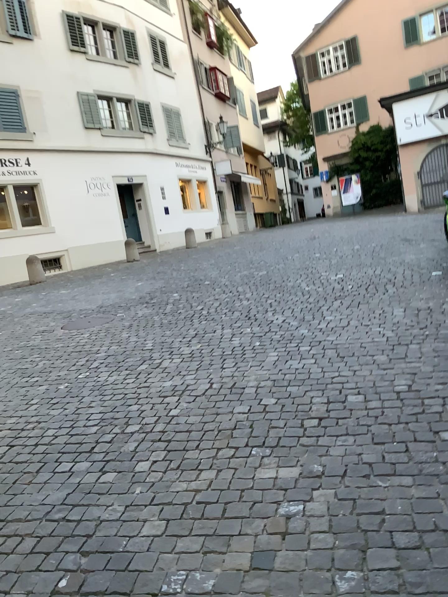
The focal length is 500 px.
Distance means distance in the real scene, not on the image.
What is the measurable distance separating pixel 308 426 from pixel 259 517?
0.85m

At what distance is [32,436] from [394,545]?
2.56 m

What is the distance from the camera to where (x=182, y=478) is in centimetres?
262

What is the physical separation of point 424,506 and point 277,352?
2412 mm

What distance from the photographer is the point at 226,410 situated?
3395 millimetres

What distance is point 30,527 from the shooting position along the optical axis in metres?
2.41

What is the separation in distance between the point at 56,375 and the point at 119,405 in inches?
53.5

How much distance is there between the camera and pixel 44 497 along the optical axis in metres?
2.67

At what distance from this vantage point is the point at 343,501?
85.5 inches

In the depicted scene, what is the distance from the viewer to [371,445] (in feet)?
8.48

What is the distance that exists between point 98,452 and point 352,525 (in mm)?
1688

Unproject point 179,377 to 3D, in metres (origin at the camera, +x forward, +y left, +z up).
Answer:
(4.24, 0.37, -0.73)

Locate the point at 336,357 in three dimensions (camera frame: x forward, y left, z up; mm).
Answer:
(4020, -914, -524)

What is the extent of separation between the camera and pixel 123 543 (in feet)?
7.11

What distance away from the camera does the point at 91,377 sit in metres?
4.66

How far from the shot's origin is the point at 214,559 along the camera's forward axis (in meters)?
1.96

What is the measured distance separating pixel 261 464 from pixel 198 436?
1.91 ft

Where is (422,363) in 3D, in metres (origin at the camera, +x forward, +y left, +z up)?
(3.54, -1.42, -0.51)
